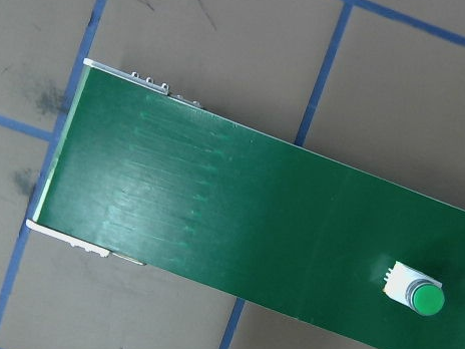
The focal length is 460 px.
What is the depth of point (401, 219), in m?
0.428
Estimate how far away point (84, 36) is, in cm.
48.2
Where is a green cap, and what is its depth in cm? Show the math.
Position in the image: (428, 299)
Opposite edges: (416, 310), (439, 288)
Apparent span = sqrt((439 - 416)**2 + (310 - 288)**2) = 32 px
Real span ~ 2.6 cm
Distance = focal length * real span / apparent span = 460 * 2.6 / 32 = 37.4 cm
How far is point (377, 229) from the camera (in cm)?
42.9
